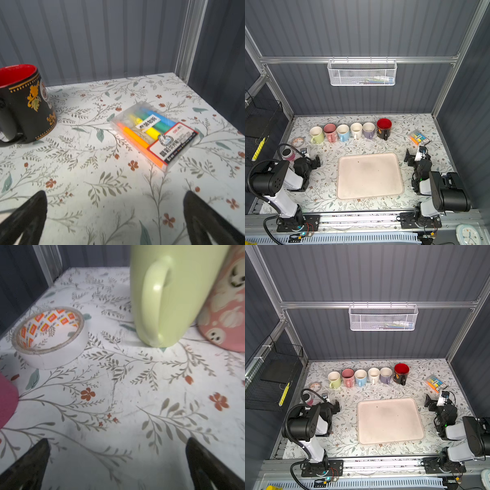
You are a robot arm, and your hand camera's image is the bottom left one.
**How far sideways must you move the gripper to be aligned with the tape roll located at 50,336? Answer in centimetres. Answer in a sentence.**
The sideways correction needed to align the end effector with the tape roll located at 50,336 is 9.6 cm left.

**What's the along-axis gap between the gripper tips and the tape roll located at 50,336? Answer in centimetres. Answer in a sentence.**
Counting only the direction the gripper points, the tape roll located at 50,336 is ahead of the jaw tips by 14.1 cm.

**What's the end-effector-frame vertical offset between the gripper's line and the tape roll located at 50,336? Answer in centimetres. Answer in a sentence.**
The gripper's vertical error to the tape roll located at 50,336, expressed in its own frame, is 3.6 cm up.

